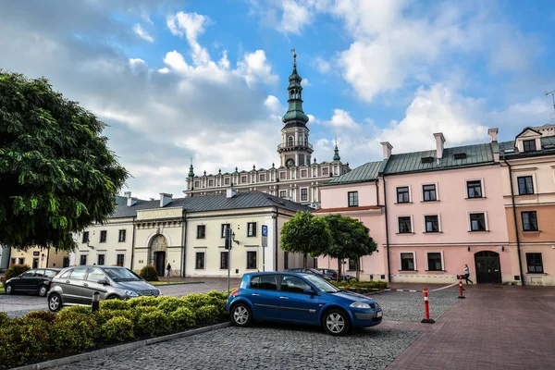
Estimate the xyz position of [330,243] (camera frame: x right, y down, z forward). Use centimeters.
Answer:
(317, 350, 2391)

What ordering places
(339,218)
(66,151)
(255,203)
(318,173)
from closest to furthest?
1. (66,151)
2. (339,218)
3. (255,203)
4. (318,173)

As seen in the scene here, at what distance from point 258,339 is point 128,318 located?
313 cm

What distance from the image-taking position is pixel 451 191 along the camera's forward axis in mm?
33469

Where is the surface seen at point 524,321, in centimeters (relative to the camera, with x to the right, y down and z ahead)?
(787, 434, 1276)

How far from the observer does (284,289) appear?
10.9 metres

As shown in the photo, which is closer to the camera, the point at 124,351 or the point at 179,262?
the point at 124,351

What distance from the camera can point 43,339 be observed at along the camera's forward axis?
7.30 metres

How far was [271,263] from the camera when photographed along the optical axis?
37562 mm

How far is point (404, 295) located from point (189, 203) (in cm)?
3014

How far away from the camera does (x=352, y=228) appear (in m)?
27.0

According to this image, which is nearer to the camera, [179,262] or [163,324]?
[163,324]

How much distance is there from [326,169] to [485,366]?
223 feet

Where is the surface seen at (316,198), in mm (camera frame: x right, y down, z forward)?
(7239, 2470, 73875)

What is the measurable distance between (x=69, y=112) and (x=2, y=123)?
1.52m

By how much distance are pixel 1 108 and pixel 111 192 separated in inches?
106

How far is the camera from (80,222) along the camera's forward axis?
8.98 m

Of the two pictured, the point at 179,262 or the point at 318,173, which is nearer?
the point at 179,262

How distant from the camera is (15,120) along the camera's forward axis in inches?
288

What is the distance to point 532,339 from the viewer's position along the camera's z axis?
9867mm

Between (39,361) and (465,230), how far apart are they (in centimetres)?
3189

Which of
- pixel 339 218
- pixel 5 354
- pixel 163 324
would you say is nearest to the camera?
pixel 5 354

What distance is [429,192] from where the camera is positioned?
34531 millimetres
